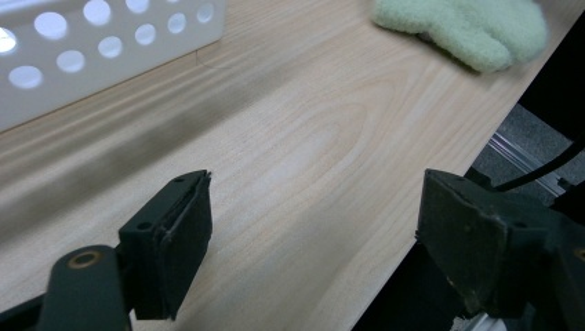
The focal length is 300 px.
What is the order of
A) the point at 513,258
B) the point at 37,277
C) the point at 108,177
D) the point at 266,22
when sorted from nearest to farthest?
the point at 513,258, the point at 37,277, the point at 108,177, the point at 266,22

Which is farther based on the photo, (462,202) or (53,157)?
(53,157)

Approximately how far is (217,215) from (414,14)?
175mm

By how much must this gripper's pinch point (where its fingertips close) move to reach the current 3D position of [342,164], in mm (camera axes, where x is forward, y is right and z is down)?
(27, 14, -8)

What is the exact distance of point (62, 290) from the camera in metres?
0.052

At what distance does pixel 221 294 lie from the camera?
0.339ft

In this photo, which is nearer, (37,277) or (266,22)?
(37,277)

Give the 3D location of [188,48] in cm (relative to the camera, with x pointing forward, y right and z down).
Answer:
(14.8, -5.2, -5.8)

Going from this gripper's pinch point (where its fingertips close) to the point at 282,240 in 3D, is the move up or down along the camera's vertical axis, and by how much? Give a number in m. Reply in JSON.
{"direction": "down", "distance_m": 0.022}

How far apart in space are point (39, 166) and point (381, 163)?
0.142m

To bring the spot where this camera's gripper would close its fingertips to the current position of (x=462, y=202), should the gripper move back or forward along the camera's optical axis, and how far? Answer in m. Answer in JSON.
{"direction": "back", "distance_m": 0.037}

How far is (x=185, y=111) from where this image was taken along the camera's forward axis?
0.136 metres

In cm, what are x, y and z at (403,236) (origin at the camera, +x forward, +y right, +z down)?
(12.9, 4.8, 3.1)

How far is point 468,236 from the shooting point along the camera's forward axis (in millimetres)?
74

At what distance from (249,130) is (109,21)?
0.218 ft

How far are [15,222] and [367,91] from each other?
163mm

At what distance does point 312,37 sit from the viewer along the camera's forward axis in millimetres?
181

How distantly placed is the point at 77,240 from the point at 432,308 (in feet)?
0.651

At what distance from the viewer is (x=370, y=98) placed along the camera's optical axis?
0.166 metres

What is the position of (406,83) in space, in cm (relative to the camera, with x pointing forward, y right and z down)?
(17.8, 6.8, -4.9)

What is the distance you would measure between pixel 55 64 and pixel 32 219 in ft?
0.181

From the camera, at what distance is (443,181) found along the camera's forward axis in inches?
3.39

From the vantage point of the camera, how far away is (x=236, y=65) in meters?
0.156

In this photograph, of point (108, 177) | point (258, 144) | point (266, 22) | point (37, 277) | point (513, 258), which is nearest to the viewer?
point (513, 258)

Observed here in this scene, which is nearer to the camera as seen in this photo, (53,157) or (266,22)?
(53,157)

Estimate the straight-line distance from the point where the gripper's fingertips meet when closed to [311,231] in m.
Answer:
0.021

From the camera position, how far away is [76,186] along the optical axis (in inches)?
4.32
